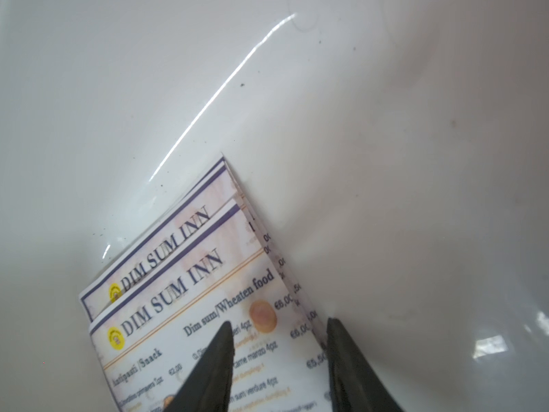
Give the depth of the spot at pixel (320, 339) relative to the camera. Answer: 9.8cm
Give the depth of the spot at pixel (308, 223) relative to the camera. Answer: 9.8cm
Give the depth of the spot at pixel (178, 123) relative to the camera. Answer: 12.1cm
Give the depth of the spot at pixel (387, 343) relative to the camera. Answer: 8.8cm
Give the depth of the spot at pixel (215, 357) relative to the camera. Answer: 7.4cm
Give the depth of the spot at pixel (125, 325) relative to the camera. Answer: 13.6cm
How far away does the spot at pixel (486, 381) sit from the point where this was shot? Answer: 7.4cm
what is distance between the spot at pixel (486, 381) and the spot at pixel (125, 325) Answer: 16.8cm
